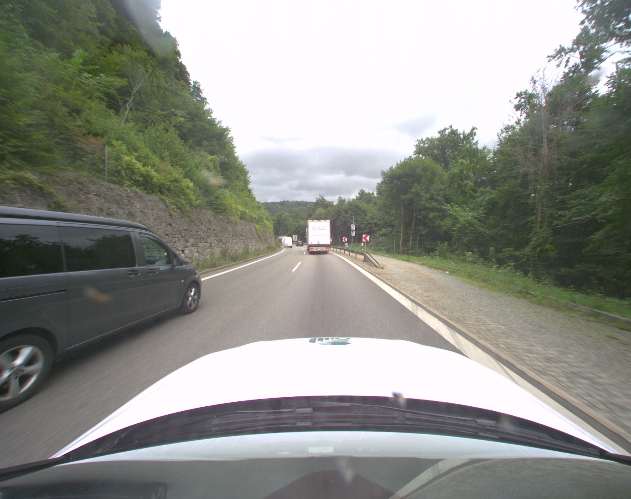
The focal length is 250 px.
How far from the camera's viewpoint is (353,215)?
223 feet

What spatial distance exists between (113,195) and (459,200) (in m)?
30.2

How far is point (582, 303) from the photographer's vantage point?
6.45 metres

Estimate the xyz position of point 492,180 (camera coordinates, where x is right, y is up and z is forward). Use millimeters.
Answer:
(21624, 8323, 29742)

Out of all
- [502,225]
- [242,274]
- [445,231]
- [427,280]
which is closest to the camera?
[427,280]

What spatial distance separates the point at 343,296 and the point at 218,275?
7562 mm

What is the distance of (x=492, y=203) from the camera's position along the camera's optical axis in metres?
23.0

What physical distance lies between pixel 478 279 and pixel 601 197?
5.63 meters

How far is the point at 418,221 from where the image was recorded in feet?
107

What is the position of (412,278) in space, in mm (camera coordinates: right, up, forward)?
(4306, -1279, 11092)

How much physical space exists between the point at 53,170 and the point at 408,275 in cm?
1363

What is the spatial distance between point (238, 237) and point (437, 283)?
18752 mm

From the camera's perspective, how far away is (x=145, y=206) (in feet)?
38.4

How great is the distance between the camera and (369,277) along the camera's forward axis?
10627 mm

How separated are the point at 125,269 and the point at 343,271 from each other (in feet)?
32.4

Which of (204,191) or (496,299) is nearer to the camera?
(496,299)

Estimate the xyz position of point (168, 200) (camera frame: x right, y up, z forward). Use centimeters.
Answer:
(-770, 256, 1363)

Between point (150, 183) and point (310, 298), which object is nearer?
point (310, 298)

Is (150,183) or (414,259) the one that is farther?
(414,259)

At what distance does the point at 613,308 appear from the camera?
5.85 meters

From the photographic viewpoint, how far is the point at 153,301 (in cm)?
456

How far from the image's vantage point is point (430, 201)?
28.2 m

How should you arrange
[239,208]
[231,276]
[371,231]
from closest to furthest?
1. [231,276]
2. [239,208]
3. [371,231]
